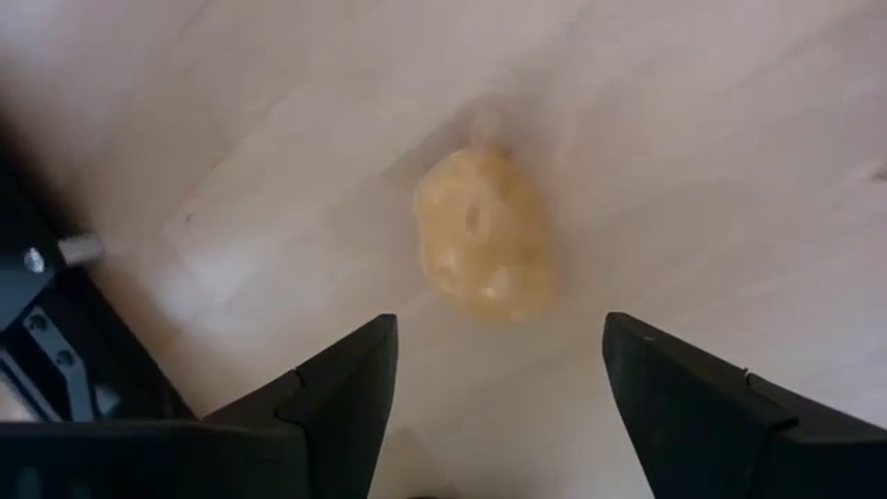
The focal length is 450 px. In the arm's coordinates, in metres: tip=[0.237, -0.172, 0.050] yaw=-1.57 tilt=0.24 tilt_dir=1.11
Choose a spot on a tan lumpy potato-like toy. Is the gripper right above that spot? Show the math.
Tan lumpy potato-like toy: at (485, 229)
Spot straight below the gripper: (500, 295)
Error right in the image ≈ -0.005 m
Error up in the image ≈ 0.021 m
Image right, in the arm's axes = (cos(yaw), sin(yaw)) = (cos(-1.57), sin(-1.57)) = (0.001, -1.000)
Image up, in the arm's axes = (-sin(yaw), cos(yaw)) = (1.000, 0.001)
Move = error right × image right + error up × image up = -0.005 × (0.001, -1.000) + 0.021 × (1.000, 0.001) = (0.021, 0.005) m
New position = tip + move = (0.237, -0.172) + (0.021, 0.005) = (0.258, -0.167) m
Length of the move = √(0.021² + 0.005²) = 0.022 m
Lined up (within 0.02 m)? 0.022 ≥ 0.02, so no
